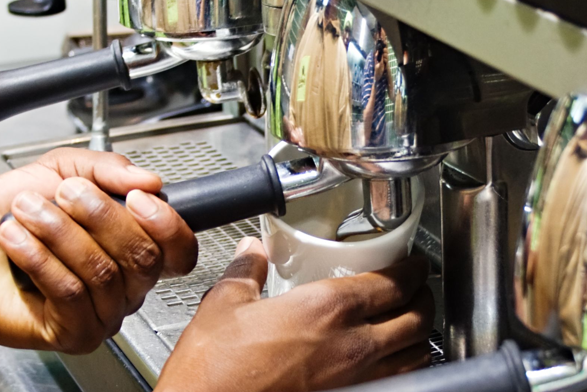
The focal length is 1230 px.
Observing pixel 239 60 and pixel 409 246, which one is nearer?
pixel 409 246

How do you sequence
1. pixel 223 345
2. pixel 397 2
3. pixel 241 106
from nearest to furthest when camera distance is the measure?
pixel 397 2 < pixel 223 345 < pixel 241 106

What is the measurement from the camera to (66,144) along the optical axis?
3.67 ft

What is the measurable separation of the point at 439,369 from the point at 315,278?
233mm

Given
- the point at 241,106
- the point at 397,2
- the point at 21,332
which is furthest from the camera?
the point at 241,106

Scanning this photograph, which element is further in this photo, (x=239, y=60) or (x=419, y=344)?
(x=239, y=60)

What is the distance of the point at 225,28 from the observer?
75 centimetres

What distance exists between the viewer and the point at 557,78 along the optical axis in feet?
1.46

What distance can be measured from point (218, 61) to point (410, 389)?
14.8 inches

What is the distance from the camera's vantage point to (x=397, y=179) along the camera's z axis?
63 centimetres

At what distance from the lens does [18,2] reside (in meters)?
1.29

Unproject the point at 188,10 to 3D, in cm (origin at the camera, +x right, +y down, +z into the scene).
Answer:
(-6, -11, 74)

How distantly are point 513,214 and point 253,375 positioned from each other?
179 mm

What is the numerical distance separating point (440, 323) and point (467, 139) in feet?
0.66

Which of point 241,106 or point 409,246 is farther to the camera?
point 241,106

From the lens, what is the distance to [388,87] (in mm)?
557

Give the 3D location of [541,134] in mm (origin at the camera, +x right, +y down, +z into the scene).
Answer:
(118, -29, 586)

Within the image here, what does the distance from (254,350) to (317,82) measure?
0.15 meters

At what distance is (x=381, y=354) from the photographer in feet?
2.18

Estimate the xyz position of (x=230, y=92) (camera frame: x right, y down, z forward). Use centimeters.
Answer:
(-4, -7, 80)

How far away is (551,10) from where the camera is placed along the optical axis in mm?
440

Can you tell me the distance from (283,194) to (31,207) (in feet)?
0.46

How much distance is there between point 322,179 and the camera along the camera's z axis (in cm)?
67
